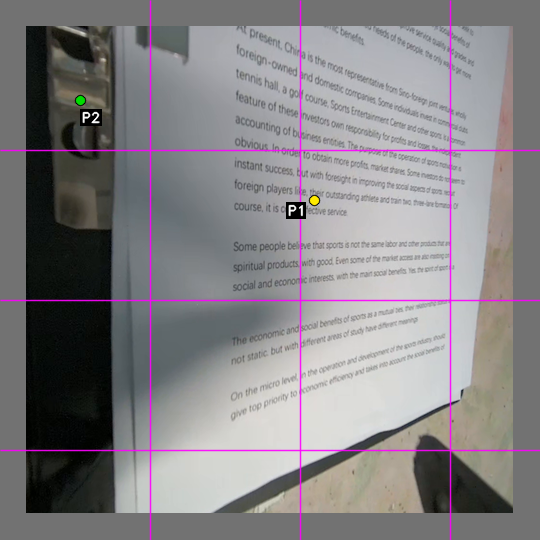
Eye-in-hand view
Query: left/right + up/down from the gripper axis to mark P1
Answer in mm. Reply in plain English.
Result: Centering the claw on mark P1 means moving it 21mm right and 52mm up.
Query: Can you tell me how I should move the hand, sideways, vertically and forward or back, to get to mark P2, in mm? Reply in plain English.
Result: Your fingertips get to mark P2 if you move the hand 44mm left, 86mm up and 27mm forward.
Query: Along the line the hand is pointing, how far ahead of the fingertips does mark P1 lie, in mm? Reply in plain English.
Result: Counting only the direction the gripper points, mark P1 is ahead of the jaw tips by 60mm.
